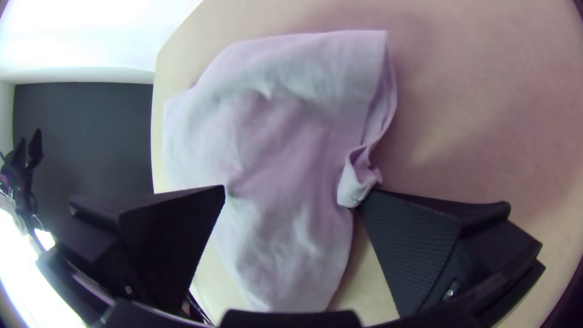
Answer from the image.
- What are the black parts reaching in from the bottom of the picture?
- The gripper's fingers
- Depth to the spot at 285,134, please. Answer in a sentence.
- From the viewpoint of this photo, the spot at 285,134 is 4.6 in away.
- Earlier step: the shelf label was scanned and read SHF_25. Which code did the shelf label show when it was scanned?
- The shelf label read SHF_25.
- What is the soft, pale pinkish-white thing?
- A piece of cloth
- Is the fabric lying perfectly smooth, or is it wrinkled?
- It is wrinkled, with a bunched-up bit along one edge.
